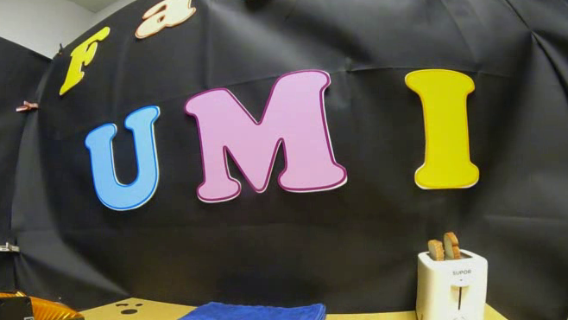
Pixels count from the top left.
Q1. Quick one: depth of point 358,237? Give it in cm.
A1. 60.0

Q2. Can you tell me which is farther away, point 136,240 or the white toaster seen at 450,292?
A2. point 136,240

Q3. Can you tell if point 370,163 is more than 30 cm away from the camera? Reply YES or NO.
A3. YES.

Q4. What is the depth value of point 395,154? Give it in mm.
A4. 591

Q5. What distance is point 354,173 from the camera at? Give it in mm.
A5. 612

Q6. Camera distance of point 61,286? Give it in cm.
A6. 78.7

